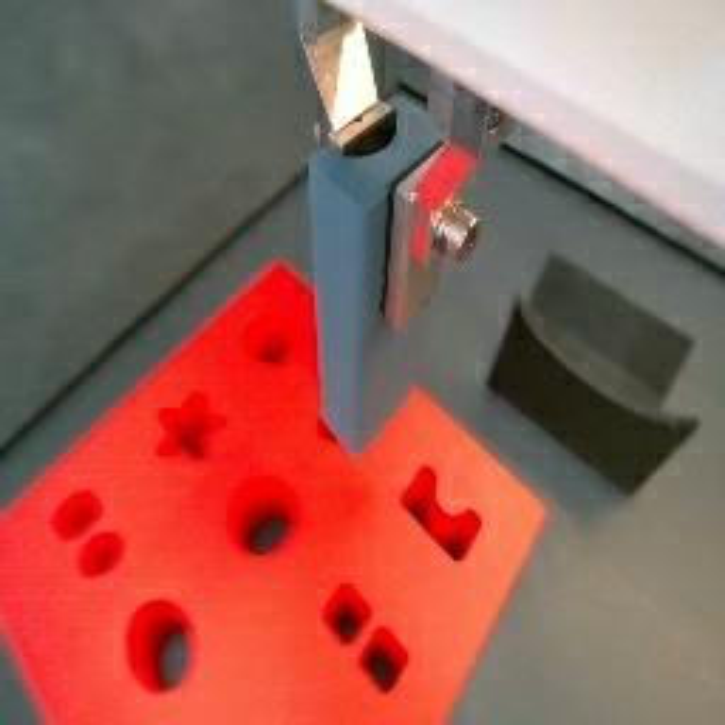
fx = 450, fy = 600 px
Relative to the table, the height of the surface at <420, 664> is 4.9 centimeters.
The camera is 28.8 centimeters above the table.
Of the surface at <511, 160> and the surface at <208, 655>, the surface at <511, 160> is lower.
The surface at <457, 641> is 4.9 centimeters above the table.
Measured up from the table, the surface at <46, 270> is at 5.2 centimeters.
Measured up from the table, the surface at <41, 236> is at 6.5 centimeters.
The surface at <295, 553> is 4.9 centimeters above the table.
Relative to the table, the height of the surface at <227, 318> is 4.9 centimeters.
